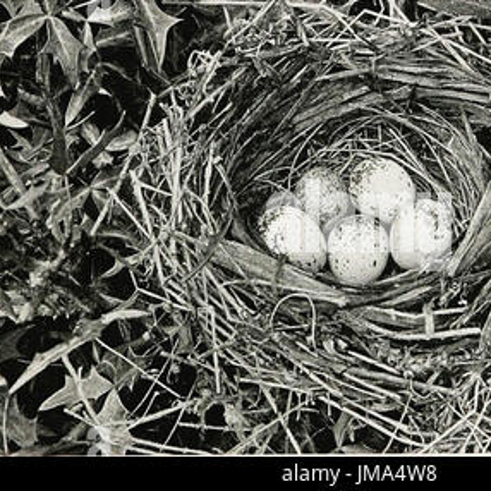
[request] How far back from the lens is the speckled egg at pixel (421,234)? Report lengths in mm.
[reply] approx. 462mm
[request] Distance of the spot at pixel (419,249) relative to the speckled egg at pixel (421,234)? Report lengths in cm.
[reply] approx. 0.5cm
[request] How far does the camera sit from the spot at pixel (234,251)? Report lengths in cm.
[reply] approx. 44.1cm
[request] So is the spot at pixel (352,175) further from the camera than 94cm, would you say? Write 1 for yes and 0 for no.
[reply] 0
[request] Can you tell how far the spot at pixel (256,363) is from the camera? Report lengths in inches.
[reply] approx. 17.1in
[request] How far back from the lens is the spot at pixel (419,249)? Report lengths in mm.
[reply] approx. 463mm
